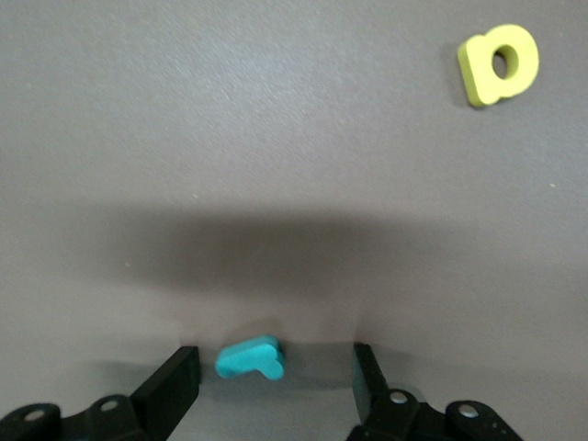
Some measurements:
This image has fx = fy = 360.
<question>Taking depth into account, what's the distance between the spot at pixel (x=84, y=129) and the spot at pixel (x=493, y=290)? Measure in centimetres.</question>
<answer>around 17.1 centimetres</answer>
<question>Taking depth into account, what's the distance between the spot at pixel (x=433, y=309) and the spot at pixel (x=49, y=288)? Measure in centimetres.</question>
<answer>around 15.3 centimetres</answer>
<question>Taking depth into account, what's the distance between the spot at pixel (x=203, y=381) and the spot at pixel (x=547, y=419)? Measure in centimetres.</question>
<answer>around 15.3 centimetres</answer>
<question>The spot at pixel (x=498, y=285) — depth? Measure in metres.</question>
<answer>around 0.147 metres</answer>
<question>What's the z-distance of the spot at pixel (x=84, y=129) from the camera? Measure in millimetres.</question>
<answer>around 127 millimetres</answer>
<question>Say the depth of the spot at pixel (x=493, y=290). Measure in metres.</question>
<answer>around 0.147 metres</answer>
